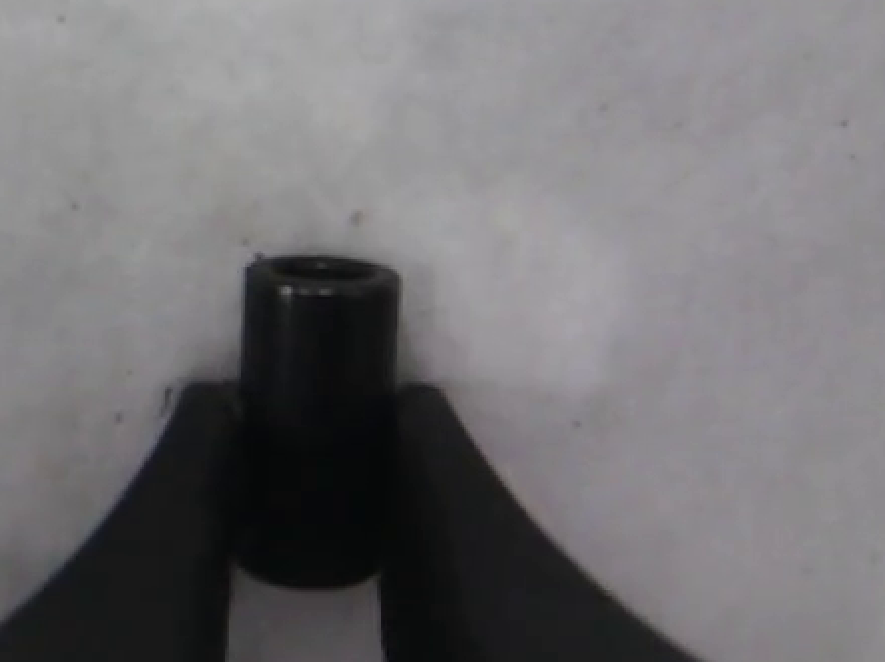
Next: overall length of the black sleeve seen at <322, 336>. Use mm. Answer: 37 millimeters
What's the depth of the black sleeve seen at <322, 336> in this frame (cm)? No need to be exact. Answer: 11 centimeters
